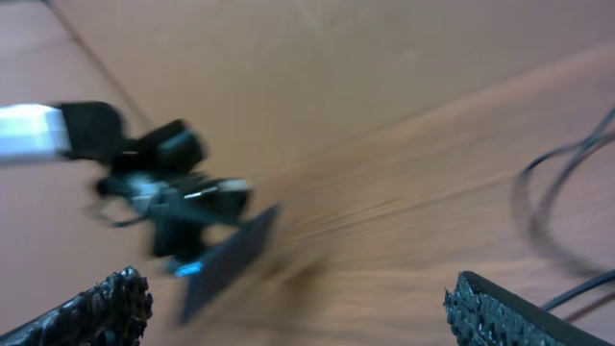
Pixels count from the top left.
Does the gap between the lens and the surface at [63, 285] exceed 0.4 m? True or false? true
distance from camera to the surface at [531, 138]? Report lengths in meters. 0.371 m
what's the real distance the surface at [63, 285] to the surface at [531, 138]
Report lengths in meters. 1.065 m
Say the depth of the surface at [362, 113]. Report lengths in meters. 0.669 m
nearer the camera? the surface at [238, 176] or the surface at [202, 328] the surface at [202, 328]
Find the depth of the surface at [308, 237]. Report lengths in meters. 0.482 m
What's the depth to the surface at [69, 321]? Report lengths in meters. 0.064 m
